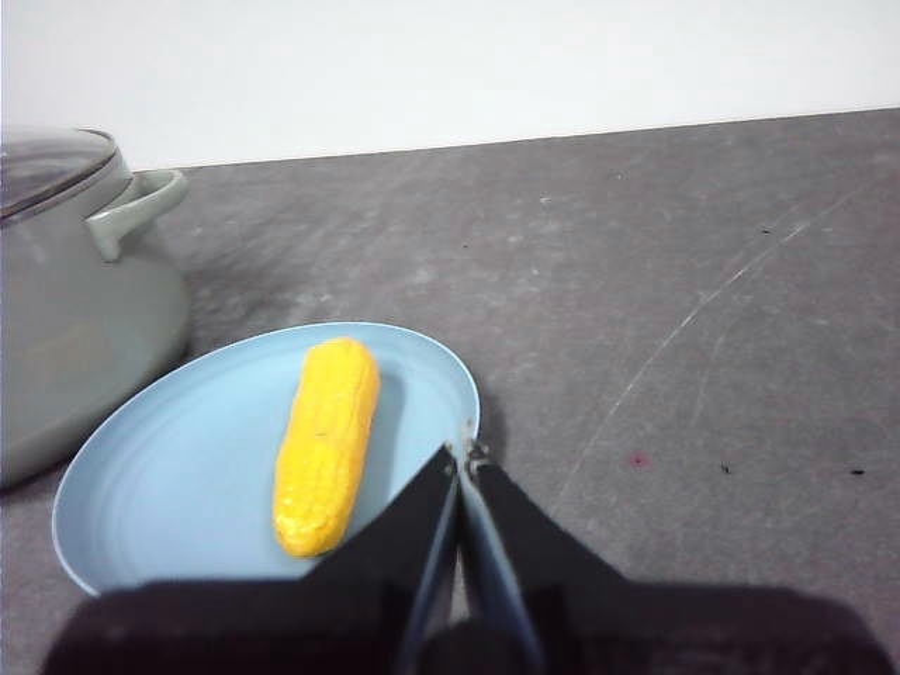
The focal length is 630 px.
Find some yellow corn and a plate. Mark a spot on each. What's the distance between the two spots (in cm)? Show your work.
Yellow corn: at (319, 463), depth ≈ 26.7 cm
Plate: at (163, 498), depth ≈ 30.4 cm
Offset across the image ≈ 8.6 cm
Depth offset = 30.4 - 26.7 = 3.7 cm
Total distance = √(offset across the image² + depth offset²) = √(8.6² + 3.7²) = 9.4 cm
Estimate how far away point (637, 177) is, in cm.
58.7
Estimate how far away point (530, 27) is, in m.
0.670
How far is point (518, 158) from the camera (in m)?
0.691
